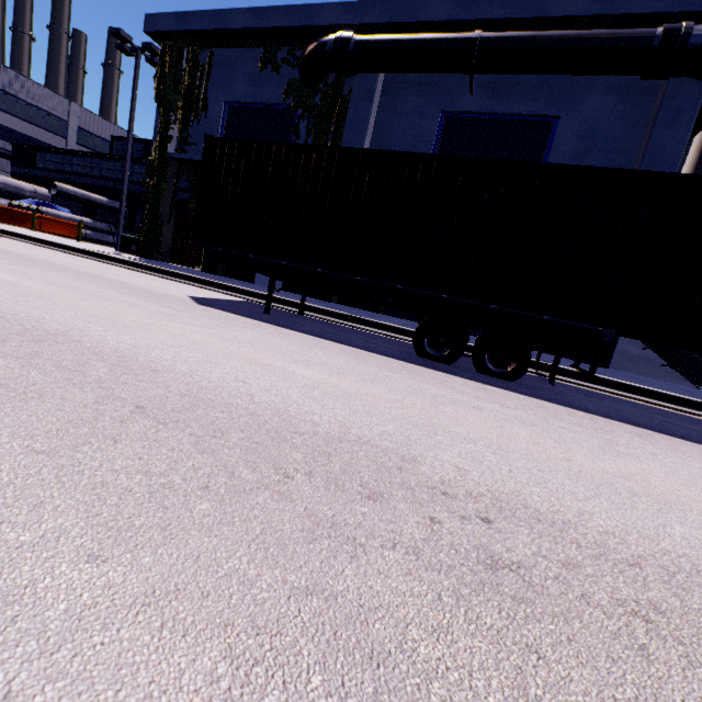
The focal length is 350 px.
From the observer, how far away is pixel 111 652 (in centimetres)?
80

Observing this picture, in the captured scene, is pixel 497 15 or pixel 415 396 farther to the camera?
pixel 497 15

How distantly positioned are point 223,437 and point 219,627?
1.09m

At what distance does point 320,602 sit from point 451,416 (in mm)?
2417

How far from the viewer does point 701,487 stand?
281 centimetres

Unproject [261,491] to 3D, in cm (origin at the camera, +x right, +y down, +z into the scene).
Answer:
(-38, 60, 150)

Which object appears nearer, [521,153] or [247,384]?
[247,384]

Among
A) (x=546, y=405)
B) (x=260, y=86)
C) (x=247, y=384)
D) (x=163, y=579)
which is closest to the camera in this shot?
(x=163, y=579)

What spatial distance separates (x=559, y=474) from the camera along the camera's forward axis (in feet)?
7.98

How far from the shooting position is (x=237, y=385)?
277cm

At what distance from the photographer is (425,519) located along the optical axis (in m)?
1.57

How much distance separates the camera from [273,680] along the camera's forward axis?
82 cm

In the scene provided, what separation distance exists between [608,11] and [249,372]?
1472 centimetres

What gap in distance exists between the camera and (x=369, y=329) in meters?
9.09

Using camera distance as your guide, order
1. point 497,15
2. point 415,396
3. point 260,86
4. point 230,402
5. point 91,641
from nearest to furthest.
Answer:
point 91,641
point 230,402
point 415,396
point 497,15
point 260,86

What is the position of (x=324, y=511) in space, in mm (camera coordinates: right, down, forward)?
(-112, 671, 1466)

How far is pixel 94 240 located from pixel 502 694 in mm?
37134

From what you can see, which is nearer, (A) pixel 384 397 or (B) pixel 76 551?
(B) pixel 76 551

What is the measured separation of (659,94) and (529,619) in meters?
15.5

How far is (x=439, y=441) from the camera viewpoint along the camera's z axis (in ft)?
8.34

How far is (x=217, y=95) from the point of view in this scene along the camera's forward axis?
16.1 m

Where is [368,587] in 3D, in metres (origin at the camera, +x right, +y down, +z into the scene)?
(0.06, 0.76, 1.14)

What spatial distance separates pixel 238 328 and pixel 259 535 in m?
4.40
